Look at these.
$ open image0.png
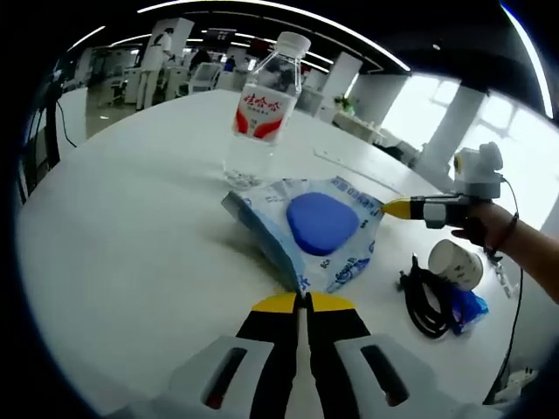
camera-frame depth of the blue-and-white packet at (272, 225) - 14.1 cm
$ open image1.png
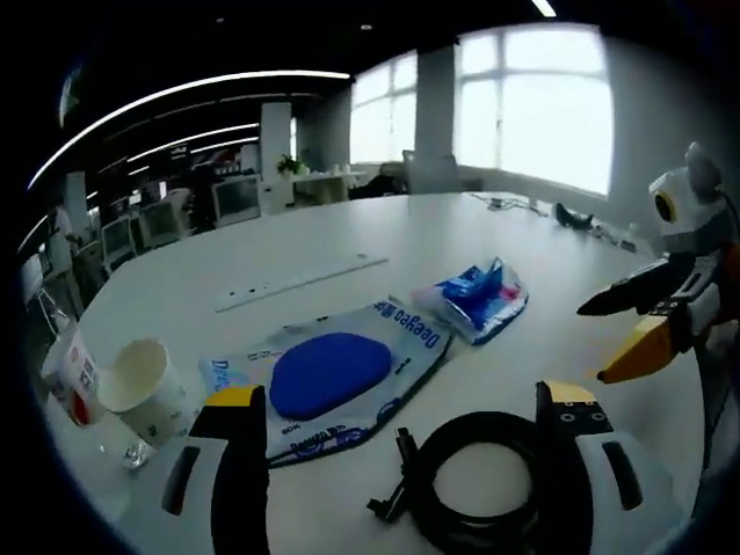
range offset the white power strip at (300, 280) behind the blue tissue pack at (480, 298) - 9.3 cm
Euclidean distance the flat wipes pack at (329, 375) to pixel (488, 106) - 281.6 cm
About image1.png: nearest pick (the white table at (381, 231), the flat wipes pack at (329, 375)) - the flat wipes pack
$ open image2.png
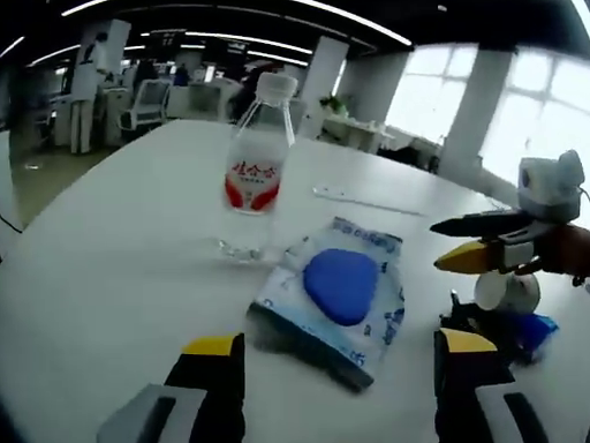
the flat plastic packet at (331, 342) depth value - 15.9 cm
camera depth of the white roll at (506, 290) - 18.8 cm
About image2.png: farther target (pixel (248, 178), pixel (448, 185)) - pixel (448, 185)
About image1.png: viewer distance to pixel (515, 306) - 27.1 cm
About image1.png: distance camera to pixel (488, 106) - 188.4 cm
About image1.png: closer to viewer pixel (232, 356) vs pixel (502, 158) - pixel (232, 356)
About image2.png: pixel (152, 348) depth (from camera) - 13.6 cm
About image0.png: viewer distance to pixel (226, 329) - 9.5 cm
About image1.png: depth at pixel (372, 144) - 365.6 cm
